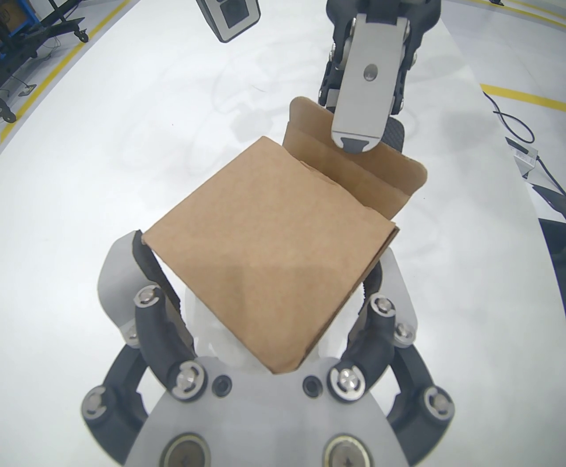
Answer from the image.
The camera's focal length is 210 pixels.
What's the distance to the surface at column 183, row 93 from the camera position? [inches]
9.9 in
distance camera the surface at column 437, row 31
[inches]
13.0 in
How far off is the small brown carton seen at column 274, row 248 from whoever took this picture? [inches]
3.5 in
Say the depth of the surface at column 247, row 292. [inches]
3.2 in
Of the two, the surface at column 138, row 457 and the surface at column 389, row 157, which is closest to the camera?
the surface at column 138, row 457
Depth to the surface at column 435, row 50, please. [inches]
11.9 in
